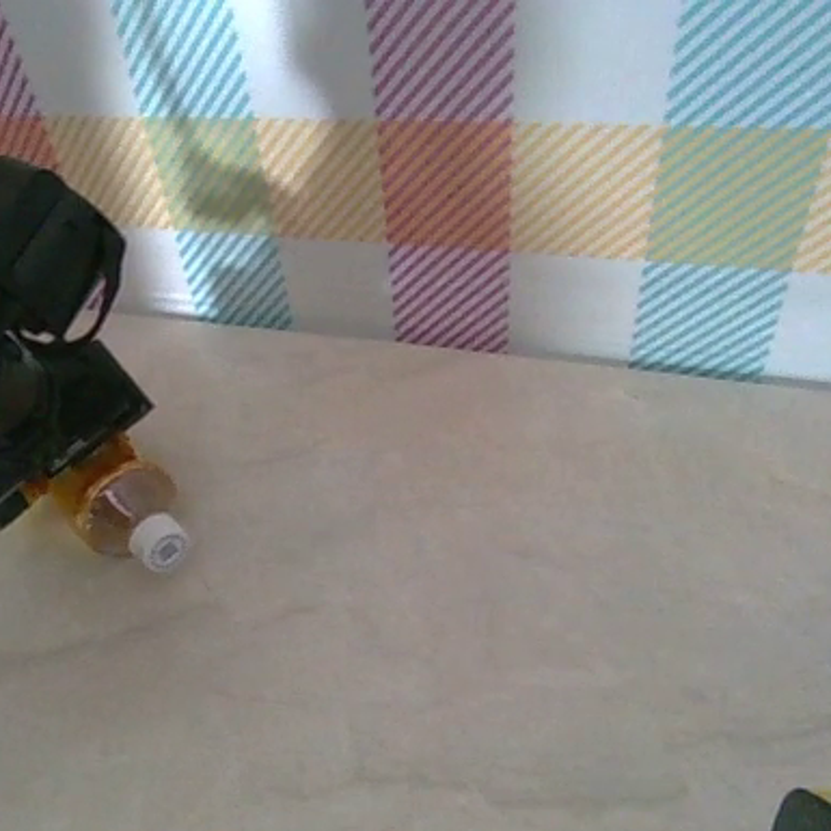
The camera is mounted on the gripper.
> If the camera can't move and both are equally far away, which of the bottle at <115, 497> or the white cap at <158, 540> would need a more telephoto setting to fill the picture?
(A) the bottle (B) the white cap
B
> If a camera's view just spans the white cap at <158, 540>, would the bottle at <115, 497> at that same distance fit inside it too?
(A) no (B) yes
A
